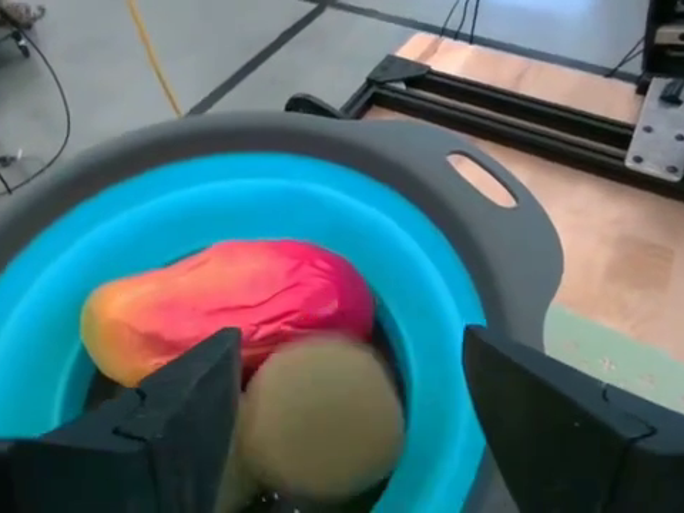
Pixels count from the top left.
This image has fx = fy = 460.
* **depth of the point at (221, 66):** 218.4 cm
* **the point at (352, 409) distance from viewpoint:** 14.2 cm
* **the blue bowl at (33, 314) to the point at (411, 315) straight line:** 14.7 cm
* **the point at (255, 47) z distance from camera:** 227.1 cm
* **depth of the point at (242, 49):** 226.5 cm
